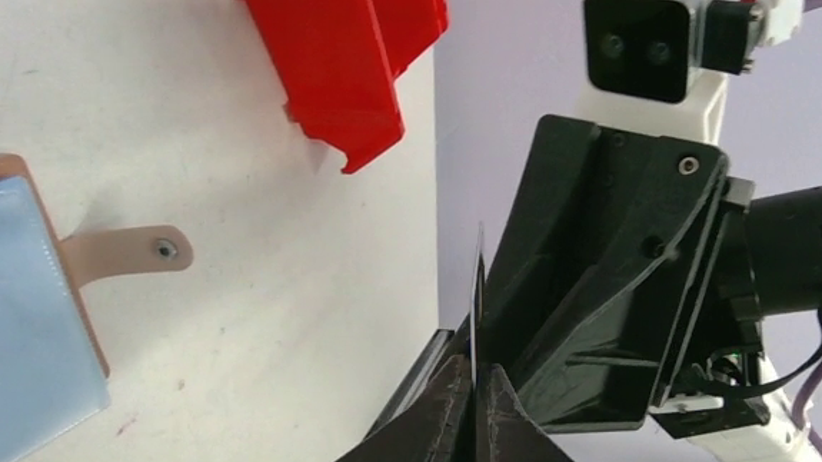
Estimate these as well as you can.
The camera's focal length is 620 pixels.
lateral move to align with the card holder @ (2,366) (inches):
7.1 to the left
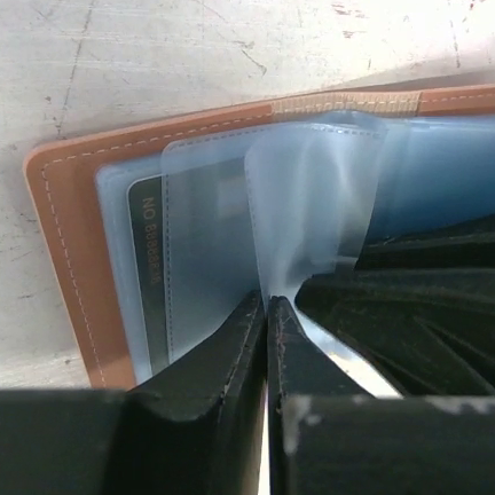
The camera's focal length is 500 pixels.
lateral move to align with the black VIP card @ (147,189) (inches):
1.1 to the left
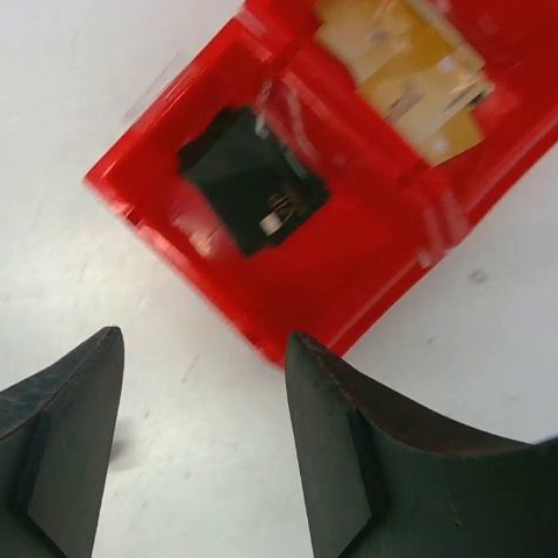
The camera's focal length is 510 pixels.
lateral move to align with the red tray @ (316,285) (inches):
2.9 to the right
